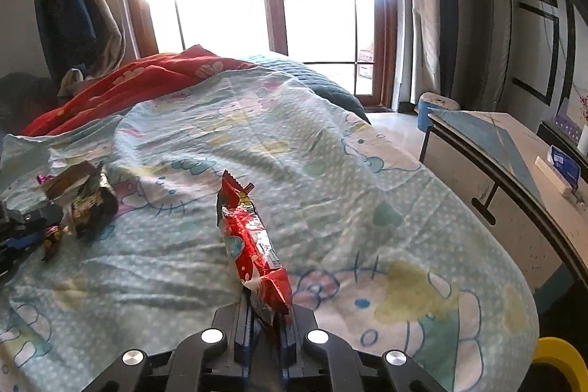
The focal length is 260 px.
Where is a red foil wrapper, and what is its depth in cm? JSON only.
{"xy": [262, 273], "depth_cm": 10.5}
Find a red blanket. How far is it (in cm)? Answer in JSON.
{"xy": [156, 76], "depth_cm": 38.9}
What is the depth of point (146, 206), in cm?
18.5
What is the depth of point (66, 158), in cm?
28.7
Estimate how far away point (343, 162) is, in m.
0.186
